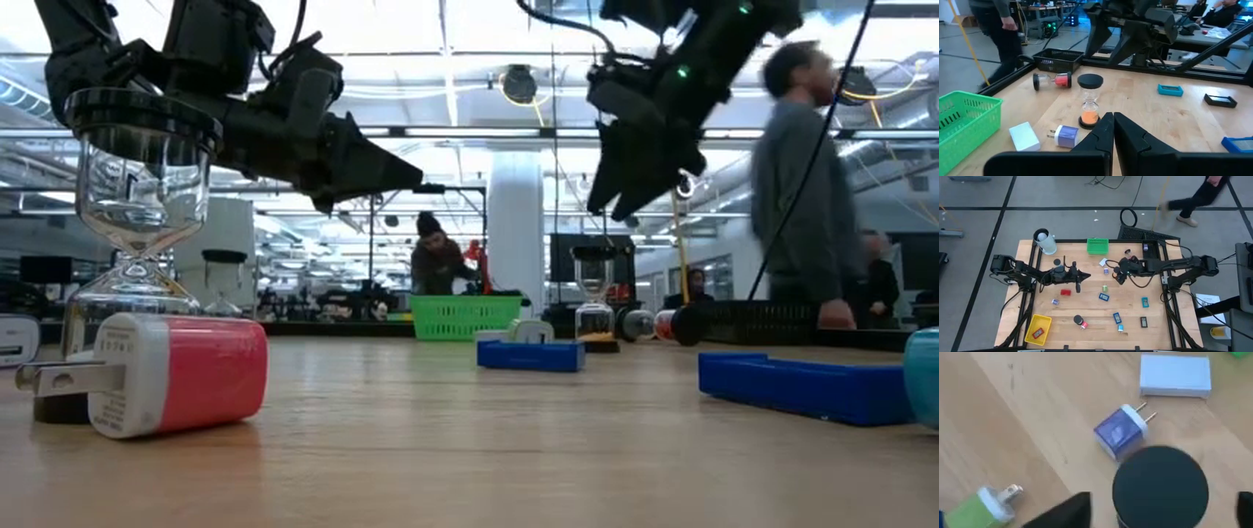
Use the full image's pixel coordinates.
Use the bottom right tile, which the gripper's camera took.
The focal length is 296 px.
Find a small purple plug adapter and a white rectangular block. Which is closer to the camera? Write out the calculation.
Small purple plug adapter: pixel (1119, 431), depth ≈ 22.7 cm
White rectangular block: pixel (1174, 375), depth ≈ 25.8 cm
Depths: 22.7 < 25.8
Closer: small purple plug adapter
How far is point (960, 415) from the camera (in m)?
0.262
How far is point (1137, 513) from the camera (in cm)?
13.8
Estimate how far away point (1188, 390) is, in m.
0.255
